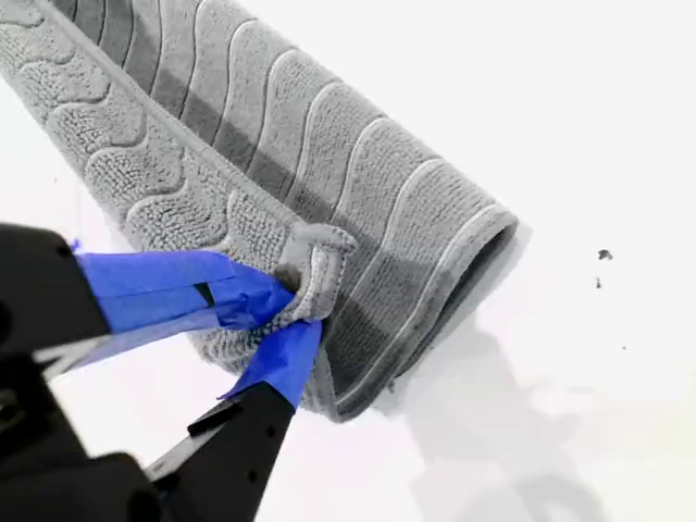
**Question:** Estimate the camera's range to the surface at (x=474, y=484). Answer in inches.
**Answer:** Along the camera's viewing axis, the surface at (x=474, y=484) is 7.1 inches out.

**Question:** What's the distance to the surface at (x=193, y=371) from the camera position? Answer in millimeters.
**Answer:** The camera sees the surface at (x=193, y=371) at a depth of 261 millimeters.

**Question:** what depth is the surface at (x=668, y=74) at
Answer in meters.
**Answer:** The surface at (x=668, y=74) lies at roughly 0.130 meters from the camera.

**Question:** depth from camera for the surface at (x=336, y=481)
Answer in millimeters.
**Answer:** From the viewpoint of this photo, the surface at (x=336, y=481) is 215 millimeters away.

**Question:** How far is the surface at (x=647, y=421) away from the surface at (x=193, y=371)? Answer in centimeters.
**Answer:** As the crow flies, the surface at (x=647, y=421) to the surface at (x=193, y=371) is 20.7 centimeters.

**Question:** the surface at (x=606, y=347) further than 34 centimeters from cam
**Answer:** Nope

